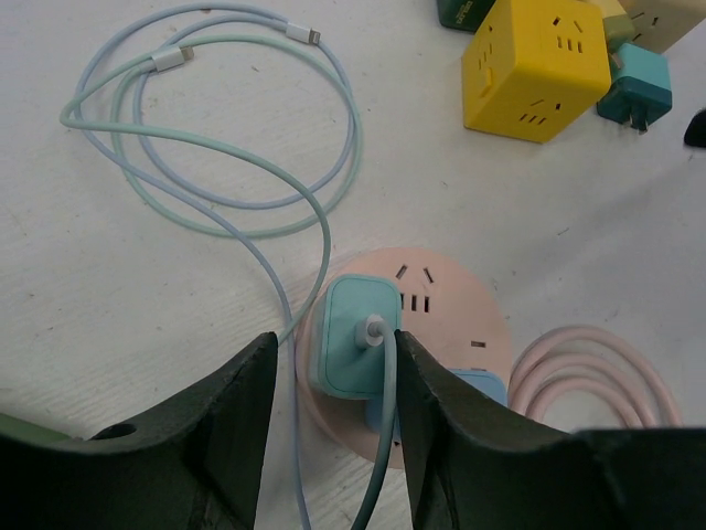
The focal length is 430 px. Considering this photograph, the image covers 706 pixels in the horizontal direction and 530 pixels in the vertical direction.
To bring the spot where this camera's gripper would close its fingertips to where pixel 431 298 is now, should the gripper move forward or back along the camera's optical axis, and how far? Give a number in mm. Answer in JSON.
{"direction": "forward", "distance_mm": 55}

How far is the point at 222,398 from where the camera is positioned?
91 mm

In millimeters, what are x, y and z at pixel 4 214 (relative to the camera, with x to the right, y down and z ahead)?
(-164, -25, 196)

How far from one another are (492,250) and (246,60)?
181 mm

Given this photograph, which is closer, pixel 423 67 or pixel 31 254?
pixel 31 254

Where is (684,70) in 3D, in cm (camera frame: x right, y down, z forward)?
(25.8, -15.7, 33.8)

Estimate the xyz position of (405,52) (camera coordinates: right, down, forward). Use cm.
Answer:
(2.9, -14.0, 27.7)

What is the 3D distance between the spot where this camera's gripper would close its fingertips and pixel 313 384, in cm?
1.9

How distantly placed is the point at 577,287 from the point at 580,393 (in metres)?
0.06

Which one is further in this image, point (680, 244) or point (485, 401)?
point (680, 244)

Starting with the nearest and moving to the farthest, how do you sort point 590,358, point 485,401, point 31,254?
point 485,401
point 31,254
point 590,358

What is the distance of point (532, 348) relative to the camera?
0.24 meters

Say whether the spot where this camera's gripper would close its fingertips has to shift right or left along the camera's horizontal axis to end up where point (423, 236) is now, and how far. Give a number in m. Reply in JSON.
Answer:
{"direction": "right", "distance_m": 0.044}

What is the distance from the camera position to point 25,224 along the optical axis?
19.7 cm

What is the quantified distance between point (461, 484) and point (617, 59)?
324mm

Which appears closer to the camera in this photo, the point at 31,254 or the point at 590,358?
the point at 31,254

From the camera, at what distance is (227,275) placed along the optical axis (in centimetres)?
21.3

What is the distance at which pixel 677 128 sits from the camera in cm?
31.8

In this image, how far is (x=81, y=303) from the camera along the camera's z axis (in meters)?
0.19

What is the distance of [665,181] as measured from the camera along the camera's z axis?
0.30 meters

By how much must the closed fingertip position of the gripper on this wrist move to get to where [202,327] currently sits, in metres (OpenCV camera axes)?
(-0.067, 0.003, 0.055)

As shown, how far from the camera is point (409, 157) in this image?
25.6 cm

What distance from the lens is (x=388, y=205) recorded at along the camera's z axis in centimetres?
24.4

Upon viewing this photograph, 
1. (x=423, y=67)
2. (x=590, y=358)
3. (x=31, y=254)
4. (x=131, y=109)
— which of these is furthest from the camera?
(x=423, y=67)

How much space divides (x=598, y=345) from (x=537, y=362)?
43 mm

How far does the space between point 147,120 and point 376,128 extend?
126 mm

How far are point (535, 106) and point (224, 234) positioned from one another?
0.19m
